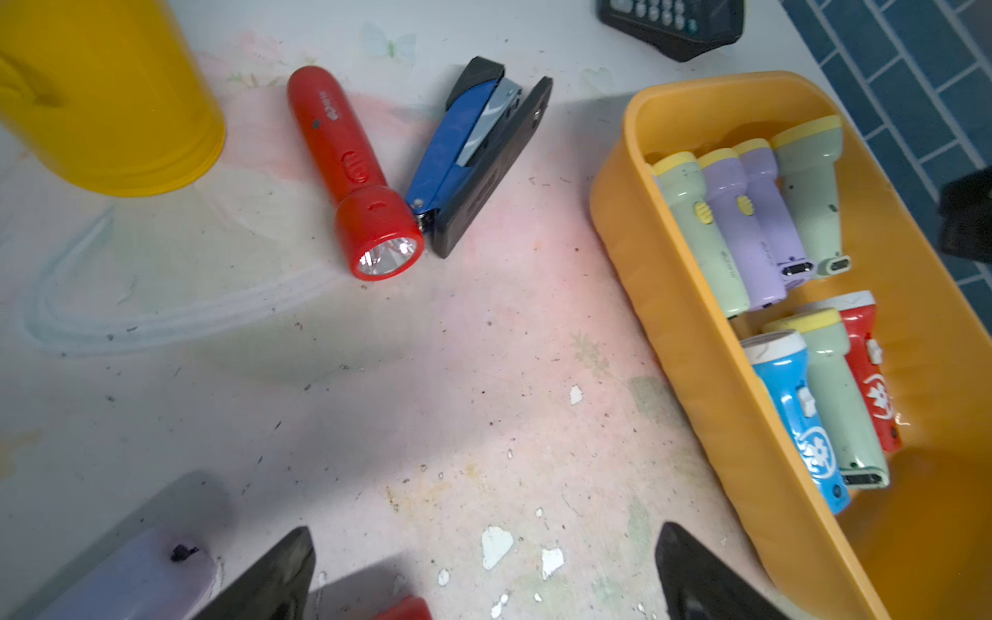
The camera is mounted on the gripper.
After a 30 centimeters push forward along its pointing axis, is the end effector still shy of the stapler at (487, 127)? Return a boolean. False
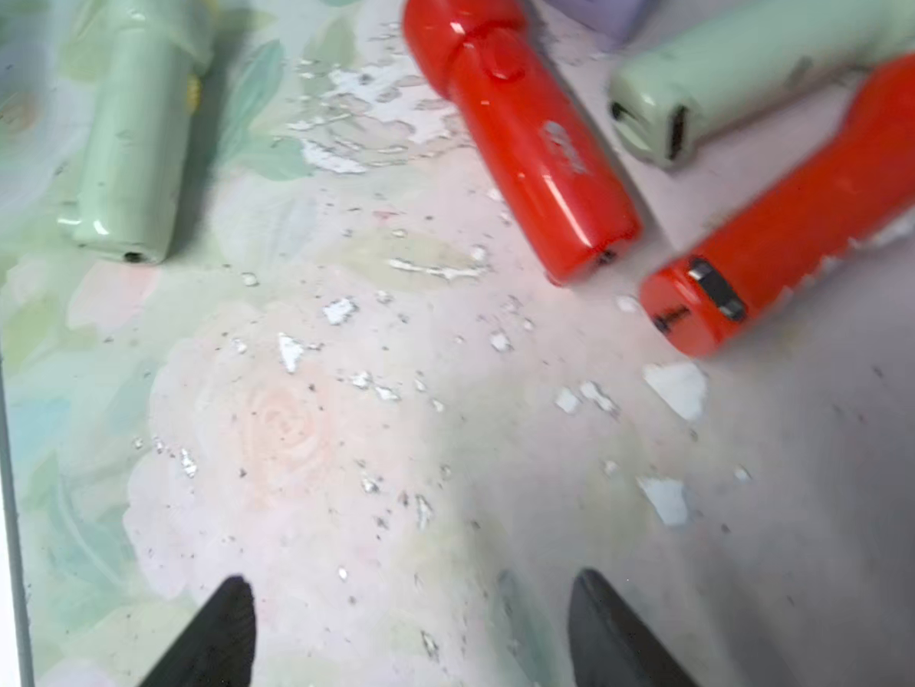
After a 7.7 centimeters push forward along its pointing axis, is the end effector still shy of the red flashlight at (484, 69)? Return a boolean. True
